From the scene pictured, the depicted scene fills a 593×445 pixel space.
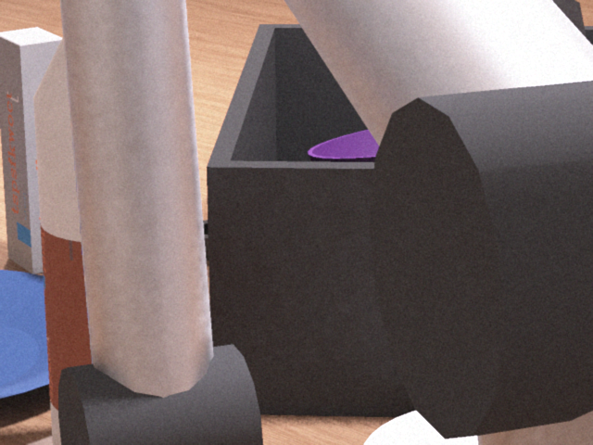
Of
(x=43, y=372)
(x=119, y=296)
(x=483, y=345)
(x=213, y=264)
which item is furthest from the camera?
(x=43, y=372)

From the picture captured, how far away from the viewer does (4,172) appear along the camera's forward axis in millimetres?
1515

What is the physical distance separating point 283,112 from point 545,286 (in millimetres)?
1182

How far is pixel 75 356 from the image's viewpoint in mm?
1138

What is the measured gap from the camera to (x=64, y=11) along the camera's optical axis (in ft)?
3.037

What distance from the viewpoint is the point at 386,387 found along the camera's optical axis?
4.063 ft

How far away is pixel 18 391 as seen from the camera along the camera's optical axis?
1234 millimetres

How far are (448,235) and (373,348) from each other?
0.803 m

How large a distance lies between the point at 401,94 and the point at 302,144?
110.1 centimetres

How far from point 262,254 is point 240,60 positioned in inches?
38.01

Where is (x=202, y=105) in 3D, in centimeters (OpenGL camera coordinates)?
(-9.8, 12.2, -197.9)

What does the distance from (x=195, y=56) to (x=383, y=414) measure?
39.43 inches

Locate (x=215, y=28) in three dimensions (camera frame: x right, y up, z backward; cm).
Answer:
(-9.8, 23.6, -231.2)

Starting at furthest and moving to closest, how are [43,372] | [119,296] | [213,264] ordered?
1. [43,372]
2. [213,264]
3. [119,296]

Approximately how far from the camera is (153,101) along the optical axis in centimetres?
91.9

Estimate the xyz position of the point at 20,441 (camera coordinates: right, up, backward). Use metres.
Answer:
(-0.176, -0.140, -1.215)

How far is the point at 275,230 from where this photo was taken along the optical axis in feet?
3.965

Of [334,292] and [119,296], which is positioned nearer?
[119,296]

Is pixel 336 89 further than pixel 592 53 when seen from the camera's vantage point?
Yes

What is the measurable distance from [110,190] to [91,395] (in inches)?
3.98

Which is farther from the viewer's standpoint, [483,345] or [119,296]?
[119,296]

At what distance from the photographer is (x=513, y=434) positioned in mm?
449

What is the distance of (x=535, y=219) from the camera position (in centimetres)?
41.0
